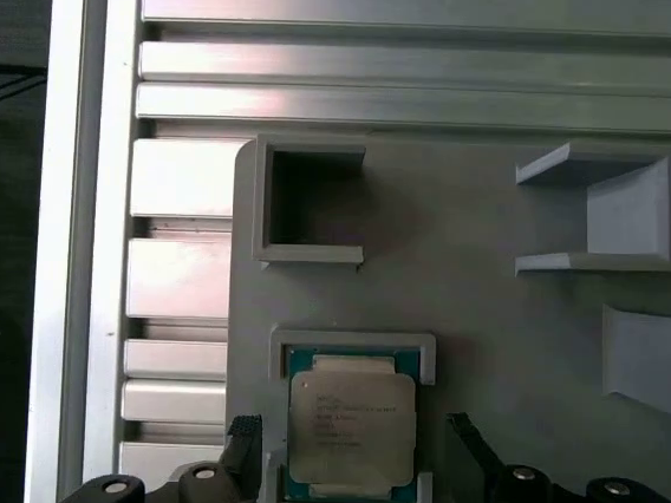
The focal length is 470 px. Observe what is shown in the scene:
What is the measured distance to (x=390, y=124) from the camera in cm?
18.7

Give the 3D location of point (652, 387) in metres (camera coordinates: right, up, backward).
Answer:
(0.104, -0.045, -0.155)

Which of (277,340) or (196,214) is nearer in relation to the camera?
(277,340)

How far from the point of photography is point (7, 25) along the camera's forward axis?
3.488 ft

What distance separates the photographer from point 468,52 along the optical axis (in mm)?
189

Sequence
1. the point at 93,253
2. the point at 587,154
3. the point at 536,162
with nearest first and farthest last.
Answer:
the point at 587,154
the point at 536,162
the point at 93,253

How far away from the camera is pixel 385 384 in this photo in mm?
161

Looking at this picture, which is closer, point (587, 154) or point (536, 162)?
point (587, 154)

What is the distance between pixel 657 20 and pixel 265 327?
0.655 feet

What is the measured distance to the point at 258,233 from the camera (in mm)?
138

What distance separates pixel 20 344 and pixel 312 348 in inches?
43.31

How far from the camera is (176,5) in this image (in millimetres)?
187

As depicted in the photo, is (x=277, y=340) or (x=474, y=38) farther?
(x=474, y=38)

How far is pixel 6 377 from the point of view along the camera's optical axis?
3.292ft

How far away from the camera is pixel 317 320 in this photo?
17.6 cm

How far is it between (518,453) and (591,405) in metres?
0.033

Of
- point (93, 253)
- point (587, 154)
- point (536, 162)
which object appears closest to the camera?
point (587, 154)

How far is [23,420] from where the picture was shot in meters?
0.999

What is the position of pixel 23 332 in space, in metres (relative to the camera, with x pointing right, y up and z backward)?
(-0.689, -0.179, -1.011)

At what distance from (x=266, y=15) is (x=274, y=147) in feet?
0.261

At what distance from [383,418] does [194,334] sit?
8.0cm

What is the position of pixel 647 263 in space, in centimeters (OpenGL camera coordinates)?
(9.3, -0.4, -14.0)

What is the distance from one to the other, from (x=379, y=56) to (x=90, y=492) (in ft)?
0.568
